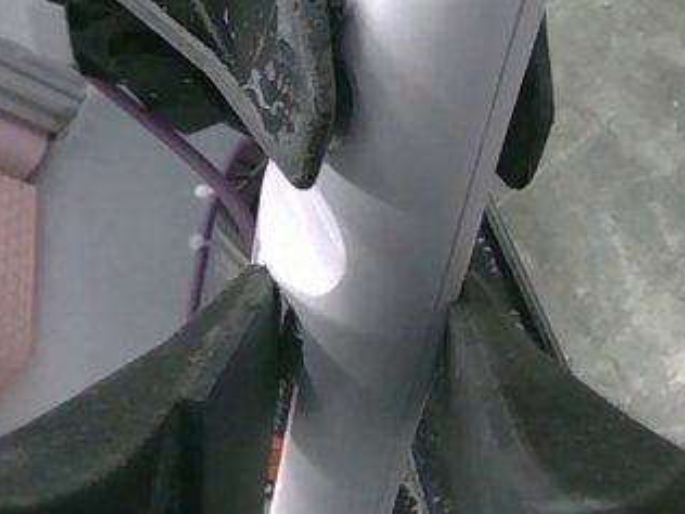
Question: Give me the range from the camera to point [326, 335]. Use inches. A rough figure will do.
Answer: Approximately 5 inches.

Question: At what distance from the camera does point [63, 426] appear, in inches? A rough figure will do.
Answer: The depth is 3 inches.

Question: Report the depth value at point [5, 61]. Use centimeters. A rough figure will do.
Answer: Close to 71 centimeters.

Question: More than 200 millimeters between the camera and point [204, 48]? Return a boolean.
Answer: False

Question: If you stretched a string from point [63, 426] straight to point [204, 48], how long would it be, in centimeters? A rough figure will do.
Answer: The distance is about 6 centimeters.

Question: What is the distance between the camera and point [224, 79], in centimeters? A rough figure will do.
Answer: The camera is 12 centimeters from point [224, 79].

